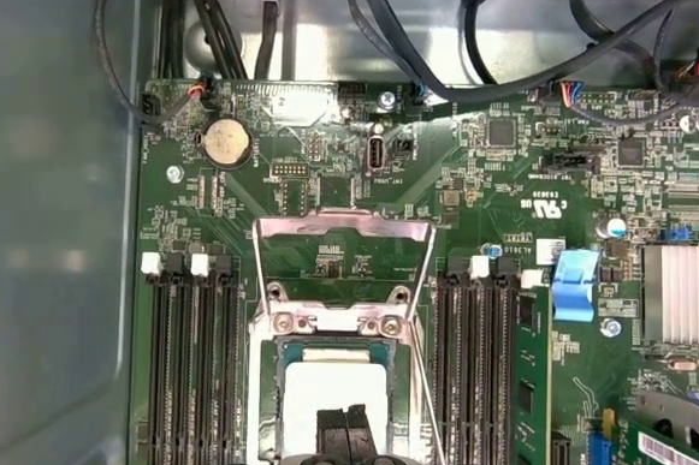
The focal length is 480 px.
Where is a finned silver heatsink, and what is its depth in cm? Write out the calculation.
Location: (671, 266)
Opposite edges: (673, 245), (673, 343)
Span in the image = 343 − 245 = 98 px
Physical span ≈ 4.1 cm
Depth = focal length × physical span ÷ span in the image = 480 × 4.1 ÷ 98 = 20.1 cm
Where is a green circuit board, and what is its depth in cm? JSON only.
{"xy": [516, 174], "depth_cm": 21.2}
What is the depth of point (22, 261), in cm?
13.5
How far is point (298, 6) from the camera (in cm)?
23.2
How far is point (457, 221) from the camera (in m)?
0.21
